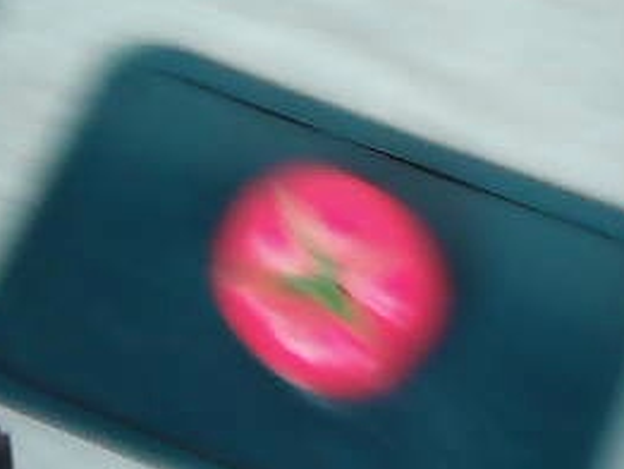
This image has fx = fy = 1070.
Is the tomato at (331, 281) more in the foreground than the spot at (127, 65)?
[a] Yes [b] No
a

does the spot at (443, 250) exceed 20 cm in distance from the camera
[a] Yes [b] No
a

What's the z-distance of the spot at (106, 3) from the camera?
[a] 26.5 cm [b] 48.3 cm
b

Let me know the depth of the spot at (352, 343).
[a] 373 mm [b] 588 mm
a

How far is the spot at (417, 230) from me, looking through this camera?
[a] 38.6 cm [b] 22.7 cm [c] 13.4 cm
a

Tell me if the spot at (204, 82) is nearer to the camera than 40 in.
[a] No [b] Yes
b

